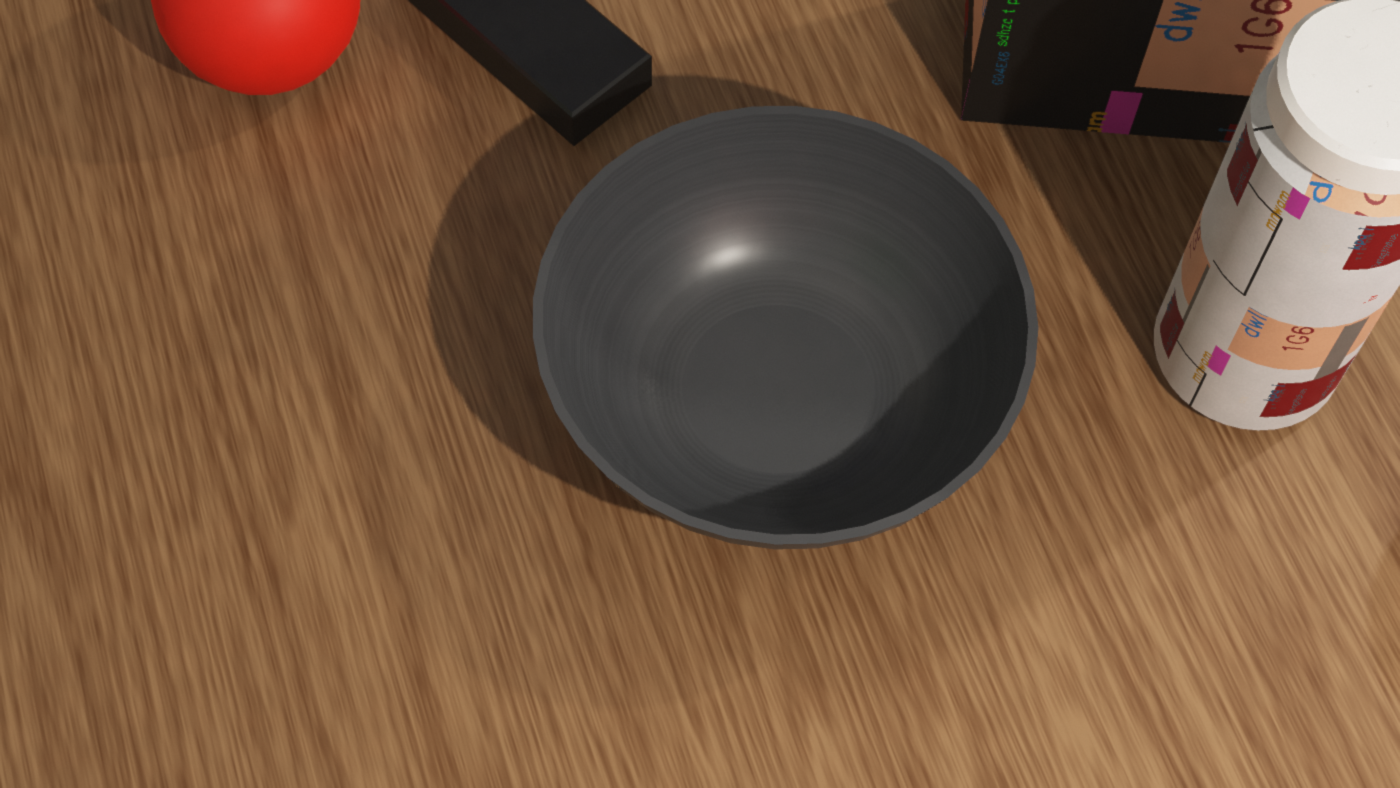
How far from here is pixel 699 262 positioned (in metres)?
0.67

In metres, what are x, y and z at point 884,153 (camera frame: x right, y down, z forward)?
(0.058, -0.075, 0.647)

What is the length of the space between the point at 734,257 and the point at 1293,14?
190mm

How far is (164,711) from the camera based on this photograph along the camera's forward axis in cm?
60.4

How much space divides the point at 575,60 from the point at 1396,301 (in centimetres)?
28.2

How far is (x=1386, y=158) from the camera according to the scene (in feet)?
1.72

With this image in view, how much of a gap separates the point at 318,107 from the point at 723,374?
173mm

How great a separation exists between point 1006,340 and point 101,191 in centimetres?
30.3

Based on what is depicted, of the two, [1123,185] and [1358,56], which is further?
[1123,185]

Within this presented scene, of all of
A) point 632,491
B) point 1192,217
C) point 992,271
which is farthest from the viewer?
point 1192,217

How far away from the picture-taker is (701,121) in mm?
643

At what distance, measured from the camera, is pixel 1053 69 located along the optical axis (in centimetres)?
67.7

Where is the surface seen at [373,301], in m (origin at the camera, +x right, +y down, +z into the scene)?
(-0.106, -0.030, 0.670)

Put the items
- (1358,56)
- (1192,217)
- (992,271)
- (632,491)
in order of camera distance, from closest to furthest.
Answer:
(1358,56) < (632,491) < (992,271) < (1192,217)

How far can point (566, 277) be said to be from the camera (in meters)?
0.63

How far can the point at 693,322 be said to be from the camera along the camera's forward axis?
0.66 meters

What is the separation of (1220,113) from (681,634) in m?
0.25

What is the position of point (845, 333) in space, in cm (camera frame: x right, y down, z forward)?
(4.7, -1.9, 66.3)

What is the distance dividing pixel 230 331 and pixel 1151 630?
0.30m

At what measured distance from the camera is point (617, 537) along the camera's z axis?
633mm

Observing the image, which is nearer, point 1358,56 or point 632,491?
point 1358,56

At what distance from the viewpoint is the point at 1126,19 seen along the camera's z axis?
652 mm
